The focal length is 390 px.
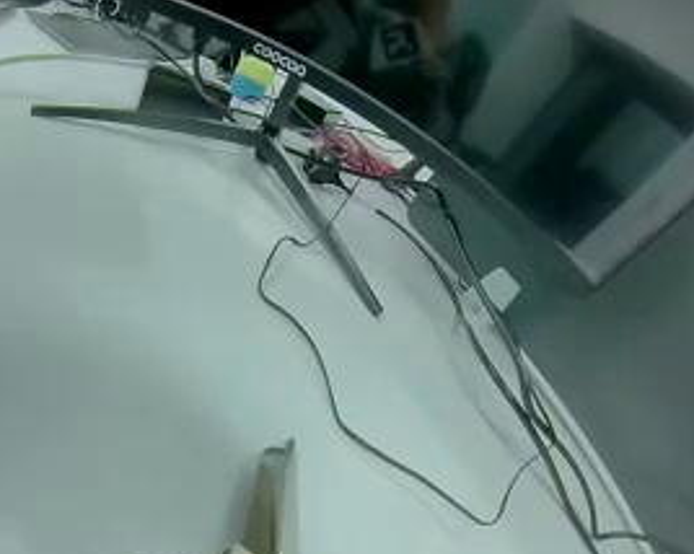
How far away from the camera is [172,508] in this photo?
0.11 m

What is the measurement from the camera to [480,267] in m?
0.45

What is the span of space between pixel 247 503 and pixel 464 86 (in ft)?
1.00

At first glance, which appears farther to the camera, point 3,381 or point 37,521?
point 3,381

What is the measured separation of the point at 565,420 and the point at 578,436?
0.02 metres

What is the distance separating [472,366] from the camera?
1.146 feet

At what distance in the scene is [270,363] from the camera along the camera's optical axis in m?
0.20

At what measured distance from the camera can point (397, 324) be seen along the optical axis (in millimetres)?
319

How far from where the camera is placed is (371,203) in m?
0.52

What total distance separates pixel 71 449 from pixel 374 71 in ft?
1.01

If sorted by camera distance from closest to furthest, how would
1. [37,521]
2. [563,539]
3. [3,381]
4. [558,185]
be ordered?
[37,521], [3,381], [563,539], [558,185]

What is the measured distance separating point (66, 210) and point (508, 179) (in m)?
0.31

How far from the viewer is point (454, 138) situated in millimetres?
311

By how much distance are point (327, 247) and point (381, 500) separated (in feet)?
0.73

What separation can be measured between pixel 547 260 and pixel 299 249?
0.21 meters

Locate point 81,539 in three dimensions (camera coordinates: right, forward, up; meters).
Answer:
(-0.083, 0.085, -0.080)

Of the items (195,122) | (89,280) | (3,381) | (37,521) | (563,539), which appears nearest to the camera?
(37,521)

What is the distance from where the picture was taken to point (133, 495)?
107 mm

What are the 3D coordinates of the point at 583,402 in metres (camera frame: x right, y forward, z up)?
(0.254, 0.385, -0.115)

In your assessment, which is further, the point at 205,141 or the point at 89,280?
the point at 205,141

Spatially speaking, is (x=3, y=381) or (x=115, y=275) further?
(x=115, y=275)

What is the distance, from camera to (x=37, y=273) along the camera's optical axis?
0.16m

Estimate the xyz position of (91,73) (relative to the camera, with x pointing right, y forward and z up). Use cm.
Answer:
(-27.2, 39.3, 25.5)
